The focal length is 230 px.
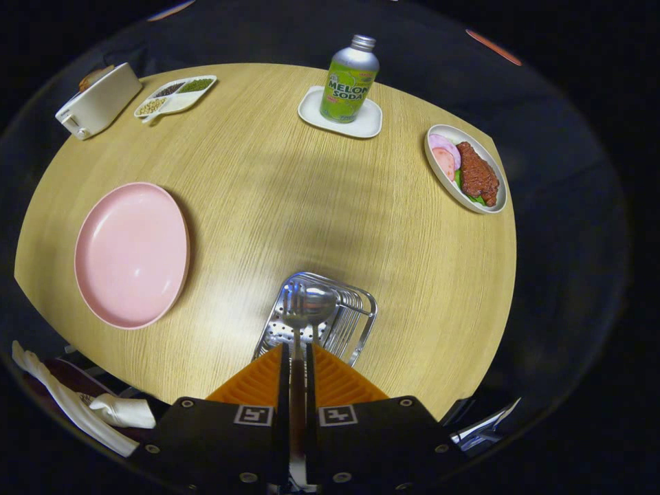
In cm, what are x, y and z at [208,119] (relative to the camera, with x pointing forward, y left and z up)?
(27.9, 19.1, 25.2)

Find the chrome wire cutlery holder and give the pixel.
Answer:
(351, 315)

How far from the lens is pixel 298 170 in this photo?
284 millimetres

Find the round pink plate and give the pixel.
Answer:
(132, 254)

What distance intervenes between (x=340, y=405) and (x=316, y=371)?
33 millimetres

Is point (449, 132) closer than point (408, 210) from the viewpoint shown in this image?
No

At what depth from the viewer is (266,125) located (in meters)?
0.293

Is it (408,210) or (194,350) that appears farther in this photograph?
(408,210)

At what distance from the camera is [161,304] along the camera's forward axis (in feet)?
0.660

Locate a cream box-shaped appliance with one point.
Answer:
(97, 102)

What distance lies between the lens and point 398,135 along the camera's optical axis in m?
0.332

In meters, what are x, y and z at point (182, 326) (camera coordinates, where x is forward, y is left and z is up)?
(0.210, 0.172, -0.107)

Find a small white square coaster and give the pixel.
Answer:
[365,122]

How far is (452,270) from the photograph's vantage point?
0.296 m

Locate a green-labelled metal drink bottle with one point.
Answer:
[349,80]

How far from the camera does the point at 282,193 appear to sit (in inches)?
10.70

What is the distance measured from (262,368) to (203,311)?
161 millimetres

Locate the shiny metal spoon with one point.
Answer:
[309,305]

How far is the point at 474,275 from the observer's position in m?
0.303

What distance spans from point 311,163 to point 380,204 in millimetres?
113

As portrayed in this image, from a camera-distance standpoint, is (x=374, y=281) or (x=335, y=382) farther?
(x=374, y=281)

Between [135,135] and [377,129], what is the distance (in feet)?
1.428

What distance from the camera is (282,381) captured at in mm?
91
